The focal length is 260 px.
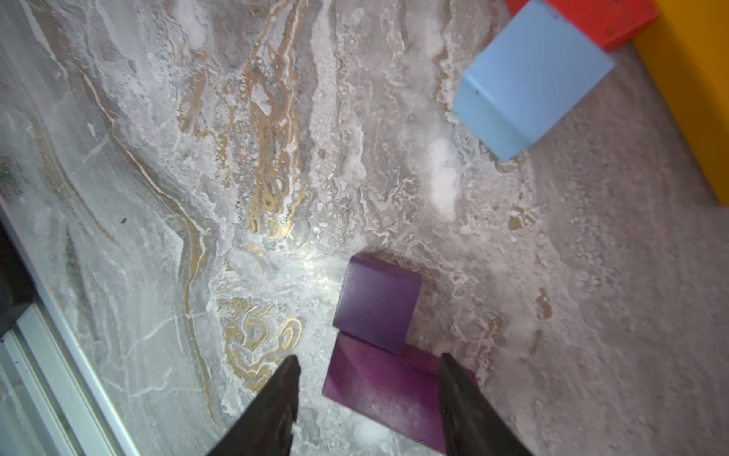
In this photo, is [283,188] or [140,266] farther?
[140,266]

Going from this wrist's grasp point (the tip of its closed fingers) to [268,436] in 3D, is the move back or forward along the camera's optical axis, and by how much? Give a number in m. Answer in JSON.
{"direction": "back", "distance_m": 0.027}

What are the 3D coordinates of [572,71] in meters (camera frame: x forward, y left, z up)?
(0.074, -0.060, 0.041)

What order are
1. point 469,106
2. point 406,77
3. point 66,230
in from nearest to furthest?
point 469,106 < point 406,77 < point 66,230

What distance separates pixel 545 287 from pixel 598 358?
1.25 inches

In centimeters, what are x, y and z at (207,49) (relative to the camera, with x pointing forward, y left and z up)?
(13.4, 8.3, 8.5)

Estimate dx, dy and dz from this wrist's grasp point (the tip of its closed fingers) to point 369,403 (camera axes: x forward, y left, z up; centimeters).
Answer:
(1.1, -0.1, -1.9)

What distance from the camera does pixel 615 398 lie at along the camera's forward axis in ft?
0.328

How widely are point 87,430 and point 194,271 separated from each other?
0.128 meters

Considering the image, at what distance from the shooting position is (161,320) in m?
0.147

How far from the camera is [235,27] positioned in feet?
0.428

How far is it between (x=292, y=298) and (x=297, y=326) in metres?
0.013

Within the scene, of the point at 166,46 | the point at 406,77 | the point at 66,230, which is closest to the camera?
the point at 406,77

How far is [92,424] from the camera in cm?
16.1

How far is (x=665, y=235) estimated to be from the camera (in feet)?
0.312

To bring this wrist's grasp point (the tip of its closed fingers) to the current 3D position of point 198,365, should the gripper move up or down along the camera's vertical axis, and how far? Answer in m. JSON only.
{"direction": "down", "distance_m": 0.023}

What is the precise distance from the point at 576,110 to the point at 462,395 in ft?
0.348

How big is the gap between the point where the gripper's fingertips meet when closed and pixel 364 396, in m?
0.020

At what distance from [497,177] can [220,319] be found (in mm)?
152

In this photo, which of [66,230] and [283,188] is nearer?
[283,188]

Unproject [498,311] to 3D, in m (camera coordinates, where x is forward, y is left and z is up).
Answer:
(0.108, -0.056, -0.034)

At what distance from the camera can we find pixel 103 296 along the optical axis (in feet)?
0.510

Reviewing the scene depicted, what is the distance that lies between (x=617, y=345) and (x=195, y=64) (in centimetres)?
22.8

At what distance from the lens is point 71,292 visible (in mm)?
161

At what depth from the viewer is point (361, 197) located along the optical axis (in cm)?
11.9

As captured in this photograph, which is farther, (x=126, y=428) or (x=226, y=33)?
(x=126, y=428)

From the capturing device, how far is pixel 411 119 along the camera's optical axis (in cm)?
11.3
